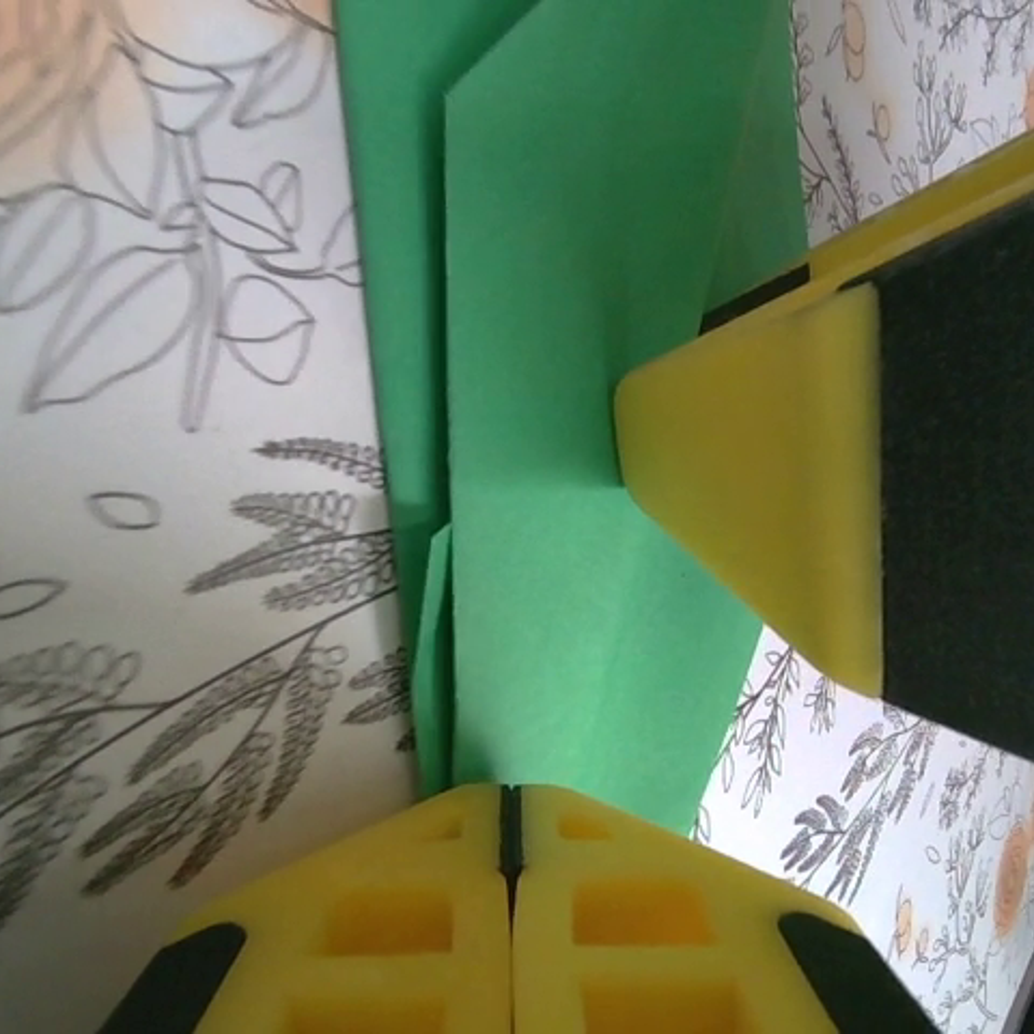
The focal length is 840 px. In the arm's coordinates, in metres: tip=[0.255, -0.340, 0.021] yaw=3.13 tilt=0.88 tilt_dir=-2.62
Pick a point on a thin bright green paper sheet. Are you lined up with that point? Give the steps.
Thin bright green paper sheet: at (623, 160)
Going straight down, the gripper lands at: (469, 809)
Gap right in the image ≈ 0.016 m
Gap up in the image ≈ 0.076 m
Image right, in the arm's axes = (cos(yaw), sin(yaw)) = (cos(3.13), sin(3.13)) = (-1.000, 0.012)
Image up, in the arm's axes = (-sin(yaw), cos(yaw)) = (-0.012, -1.000)
Move = gap right × image right + gap up × image up = 0.016 × (-1.000, 0.012) + 0.076 × (-0.012, -1.000) = (-0.017, -0.076) m
Target = tip + move = (0.255, -0.340) + (-0.017, -0.076) = (0.238, -0.416) m
Length of the move = √((-0.017)² + (-0.076)²) = 0.078 m
Lined up (within 0.02 m)? 0.078 ≥ 0.02, so no
